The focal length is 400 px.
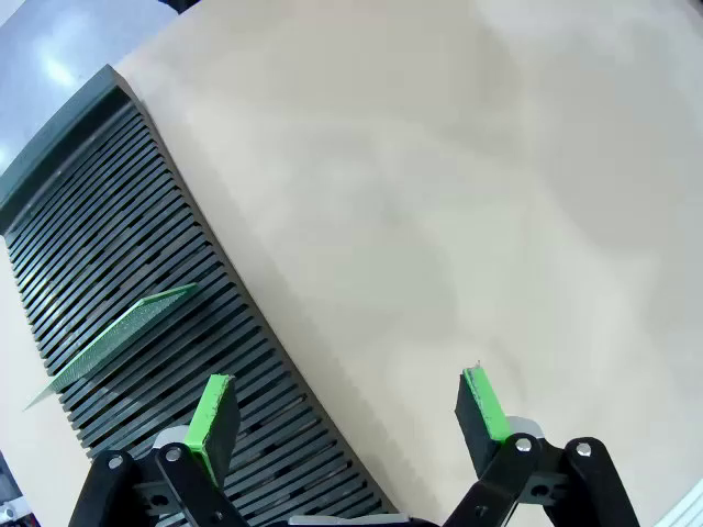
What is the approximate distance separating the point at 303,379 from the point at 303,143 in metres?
0.16

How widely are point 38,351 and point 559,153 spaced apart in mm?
432

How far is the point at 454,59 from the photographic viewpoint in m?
0.26

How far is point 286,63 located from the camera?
0.27 metres

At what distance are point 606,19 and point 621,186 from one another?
0.17 metres

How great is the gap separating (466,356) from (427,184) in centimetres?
11.1

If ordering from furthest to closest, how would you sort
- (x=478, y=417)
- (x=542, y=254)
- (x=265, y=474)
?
(x=542, y=254) > (x=265, y=474) > (x=478, y=417)

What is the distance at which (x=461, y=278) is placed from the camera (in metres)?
0.24

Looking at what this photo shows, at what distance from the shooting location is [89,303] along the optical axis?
24.0 cm

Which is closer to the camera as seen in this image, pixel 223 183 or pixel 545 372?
pixel 545 372

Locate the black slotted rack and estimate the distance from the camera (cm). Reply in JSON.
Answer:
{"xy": [122, 220], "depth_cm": 24.7}

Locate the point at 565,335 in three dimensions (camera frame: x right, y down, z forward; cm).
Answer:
(13.8, 4.3, 23.0)

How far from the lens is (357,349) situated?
0.24 meters

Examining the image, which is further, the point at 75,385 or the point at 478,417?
the point at 75,385

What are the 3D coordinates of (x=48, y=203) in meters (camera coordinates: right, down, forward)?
(-0.245, -0.053, 0.254)

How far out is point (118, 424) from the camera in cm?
22.8

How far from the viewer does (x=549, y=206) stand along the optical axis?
24.1cm

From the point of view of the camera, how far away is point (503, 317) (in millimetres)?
236
